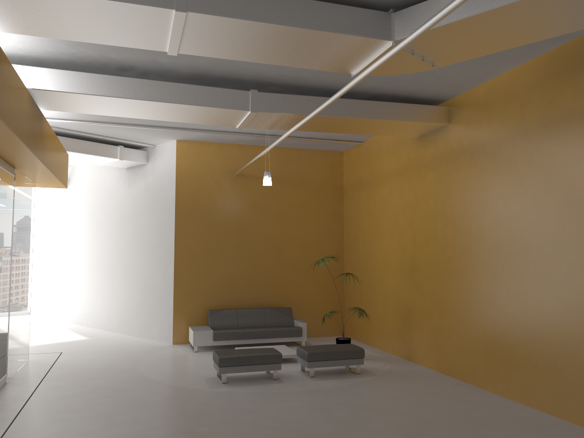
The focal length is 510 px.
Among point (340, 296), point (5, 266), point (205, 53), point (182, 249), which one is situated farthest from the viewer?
point (340, 296)

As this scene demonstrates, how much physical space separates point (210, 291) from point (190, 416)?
5257 mm

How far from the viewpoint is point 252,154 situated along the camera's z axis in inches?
464

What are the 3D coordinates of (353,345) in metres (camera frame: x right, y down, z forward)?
(1.04, 2.14, 8.54)

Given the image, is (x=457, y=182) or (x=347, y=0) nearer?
(x=347, y=0)

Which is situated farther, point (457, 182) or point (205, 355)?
point (205, 355)

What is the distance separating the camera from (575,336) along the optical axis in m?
5.87

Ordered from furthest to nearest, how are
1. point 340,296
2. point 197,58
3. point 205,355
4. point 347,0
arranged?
1. point 340,296
2. point 205,355
3. point 197,58
4. point 347,0

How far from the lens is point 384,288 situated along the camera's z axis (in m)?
10.3

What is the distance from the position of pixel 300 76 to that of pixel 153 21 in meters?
2.91

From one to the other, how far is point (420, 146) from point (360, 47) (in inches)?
166

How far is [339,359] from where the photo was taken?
8172 millimetres

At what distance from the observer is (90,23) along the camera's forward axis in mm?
4737

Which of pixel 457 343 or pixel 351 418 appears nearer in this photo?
pixel 351 418

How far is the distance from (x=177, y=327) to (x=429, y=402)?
6.10 meters

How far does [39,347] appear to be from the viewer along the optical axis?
10.7 meters

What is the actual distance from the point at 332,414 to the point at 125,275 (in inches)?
308

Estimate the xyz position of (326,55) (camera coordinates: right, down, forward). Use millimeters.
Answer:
(374, -1777, 5480)

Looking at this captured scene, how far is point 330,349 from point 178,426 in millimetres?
3145

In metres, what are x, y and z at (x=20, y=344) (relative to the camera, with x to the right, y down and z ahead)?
(-4.64, 2.14, 8.65)

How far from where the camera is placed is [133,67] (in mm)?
6927

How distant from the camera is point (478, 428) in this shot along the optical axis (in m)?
5.71

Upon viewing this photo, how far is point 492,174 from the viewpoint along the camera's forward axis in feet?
23.9
